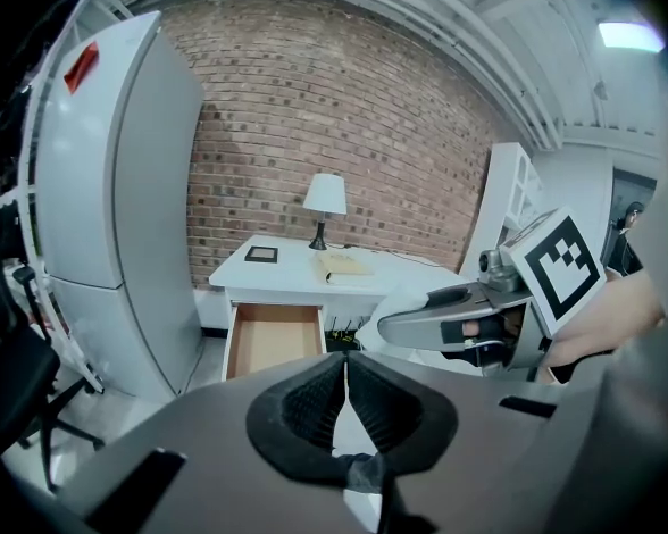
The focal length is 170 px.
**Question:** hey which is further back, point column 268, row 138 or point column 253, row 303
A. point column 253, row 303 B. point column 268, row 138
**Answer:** B

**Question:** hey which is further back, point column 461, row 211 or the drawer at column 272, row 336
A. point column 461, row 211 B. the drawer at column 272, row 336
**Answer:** A

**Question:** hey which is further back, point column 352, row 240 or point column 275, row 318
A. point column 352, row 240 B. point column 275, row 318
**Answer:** A

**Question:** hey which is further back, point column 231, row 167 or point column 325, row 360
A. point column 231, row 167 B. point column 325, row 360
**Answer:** A

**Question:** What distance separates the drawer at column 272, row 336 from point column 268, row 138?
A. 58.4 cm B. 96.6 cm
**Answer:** B

